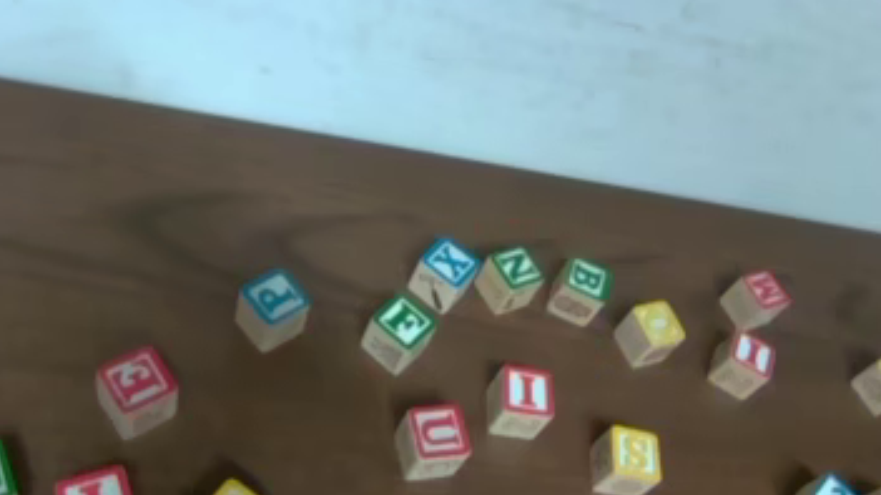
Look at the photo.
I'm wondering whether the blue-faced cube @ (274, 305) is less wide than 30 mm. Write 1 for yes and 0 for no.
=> 0
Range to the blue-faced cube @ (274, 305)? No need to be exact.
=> approximately 454 mm
